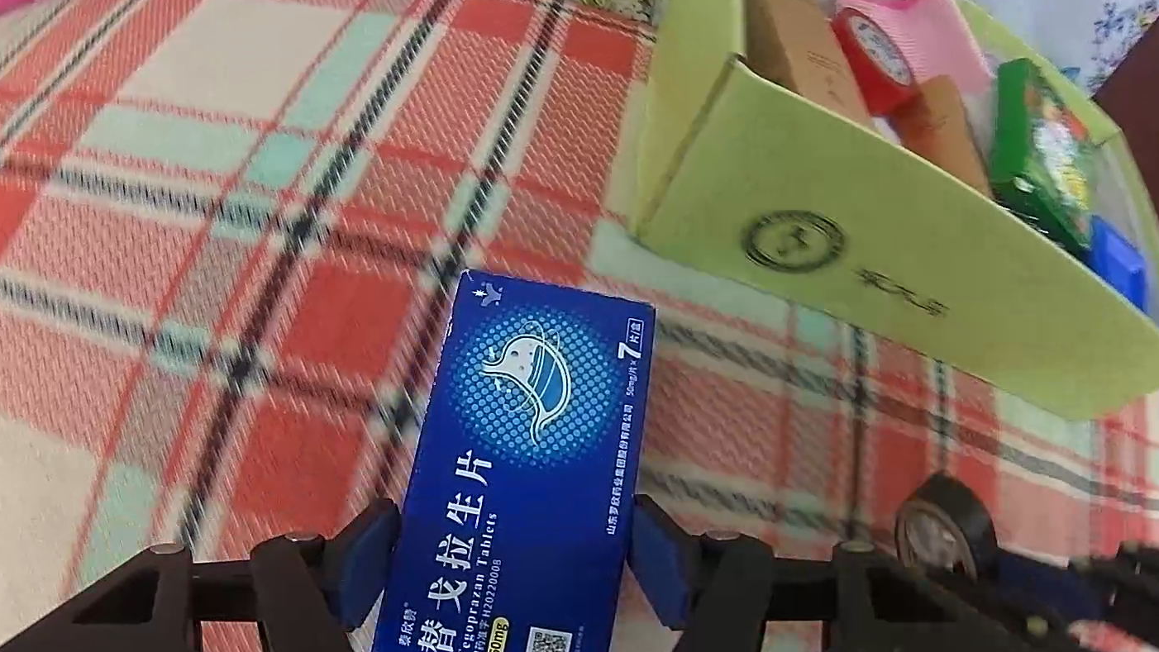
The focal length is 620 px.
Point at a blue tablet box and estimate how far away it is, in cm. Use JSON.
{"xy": [503, 581], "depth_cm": 12.9}
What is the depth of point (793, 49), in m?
0.171
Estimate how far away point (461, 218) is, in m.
0.200
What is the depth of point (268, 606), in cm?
7.6
